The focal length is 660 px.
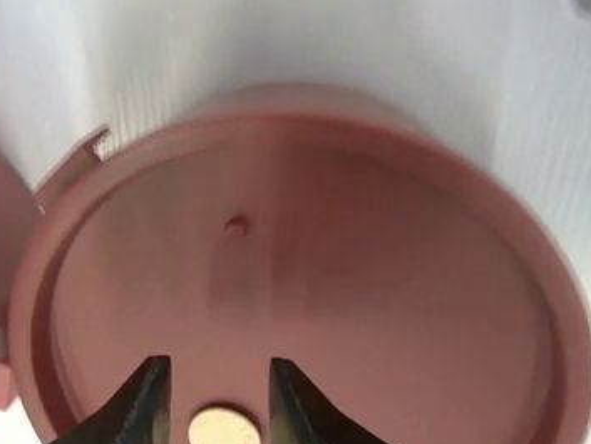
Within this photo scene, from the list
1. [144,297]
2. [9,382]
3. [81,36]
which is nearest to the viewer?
[144,297]

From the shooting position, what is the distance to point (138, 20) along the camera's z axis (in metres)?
0.235

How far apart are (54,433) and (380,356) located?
0.095m

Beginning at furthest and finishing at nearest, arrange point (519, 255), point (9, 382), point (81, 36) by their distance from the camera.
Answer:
point (81, 36) → point (9, 382) → point (519, 255)

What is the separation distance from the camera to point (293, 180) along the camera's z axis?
14.5 centimetres

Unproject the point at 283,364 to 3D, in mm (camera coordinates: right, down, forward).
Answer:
(-2, 29, 133)

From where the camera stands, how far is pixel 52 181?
0.159 metres

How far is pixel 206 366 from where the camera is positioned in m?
0.174

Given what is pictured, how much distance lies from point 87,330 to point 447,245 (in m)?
0.096

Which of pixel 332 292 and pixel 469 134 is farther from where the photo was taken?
pixel 469 134

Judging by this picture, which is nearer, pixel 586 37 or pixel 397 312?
pixel 397 312

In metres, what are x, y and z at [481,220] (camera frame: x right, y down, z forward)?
(0.039, 0.000, 0.144)

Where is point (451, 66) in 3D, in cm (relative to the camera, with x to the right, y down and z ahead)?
(5.2, -5.2, 23.6)

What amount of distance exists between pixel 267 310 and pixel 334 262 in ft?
0.073

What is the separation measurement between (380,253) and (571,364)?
50 mm

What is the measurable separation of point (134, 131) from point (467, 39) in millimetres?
122

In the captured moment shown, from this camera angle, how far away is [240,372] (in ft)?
0.569

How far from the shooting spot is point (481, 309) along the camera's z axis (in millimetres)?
157

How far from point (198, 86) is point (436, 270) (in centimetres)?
12.6

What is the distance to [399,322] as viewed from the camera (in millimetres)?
162

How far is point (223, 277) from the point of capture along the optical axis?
0.528ft

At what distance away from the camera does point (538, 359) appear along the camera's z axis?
16.1 centimetres
